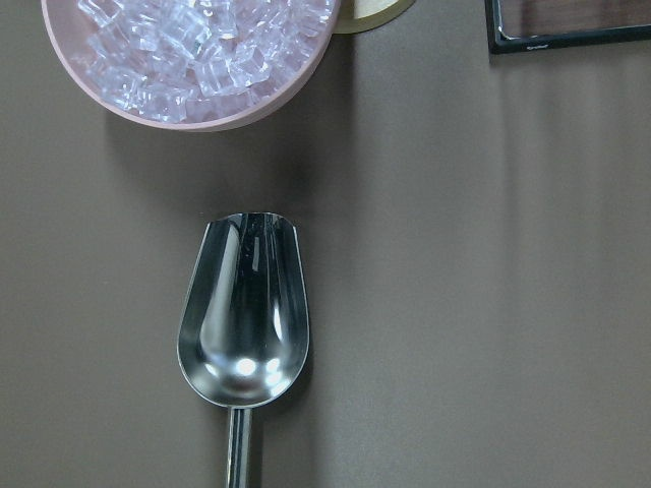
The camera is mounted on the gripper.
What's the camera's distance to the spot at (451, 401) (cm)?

Its depth is about 36.8 cm.

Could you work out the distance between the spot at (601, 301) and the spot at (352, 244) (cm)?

It comes to 19.6 cm.

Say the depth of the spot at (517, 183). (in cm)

Somewhere near 36.8 cm.

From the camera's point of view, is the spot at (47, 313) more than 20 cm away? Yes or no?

Yes

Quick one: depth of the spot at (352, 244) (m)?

Maybe 0.378 m.

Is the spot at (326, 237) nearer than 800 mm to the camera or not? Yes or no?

Yes

